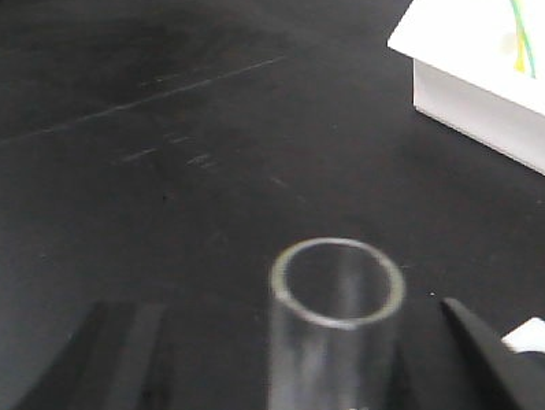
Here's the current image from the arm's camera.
### does the spot at pixel (484, 21) exceed 1000 millimeters in distance from the camera
Reply YES or NO.
NO

### From where this photo was taken, how far away is the test tube?
97 millimeters, roughly.

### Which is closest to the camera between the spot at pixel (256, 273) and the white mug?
I can't answer that: there isn't a white mug in the photo.

### What is the Euclidean distance between the spot at pixel (521, 244) and the spot at pixel (321, 254)?
About 339 millimeters, straight-line.

